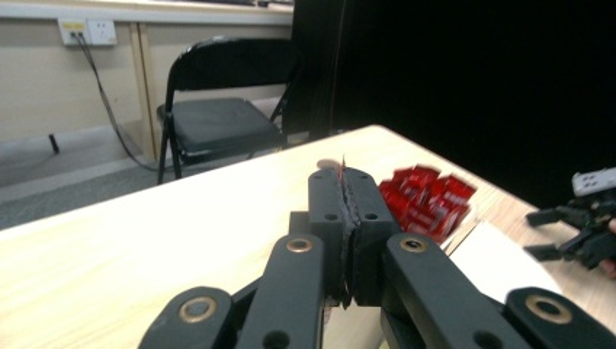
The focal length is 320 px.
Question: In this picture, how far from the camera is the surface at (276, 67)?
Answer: 106.5 cm

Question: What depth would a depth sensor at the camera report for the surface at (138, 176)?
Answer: 149.4 cm

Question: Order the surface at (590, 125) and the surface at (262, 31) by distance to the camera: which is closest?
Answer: the surface at (590, 125)

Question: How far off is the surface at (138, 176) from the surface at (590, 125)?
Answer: 176.9 cm

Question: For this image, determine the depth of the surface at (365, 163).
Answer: 62.0 cm

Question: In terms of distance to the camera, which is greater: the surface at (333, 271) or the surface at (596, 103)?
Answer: the surface at (596, 103)

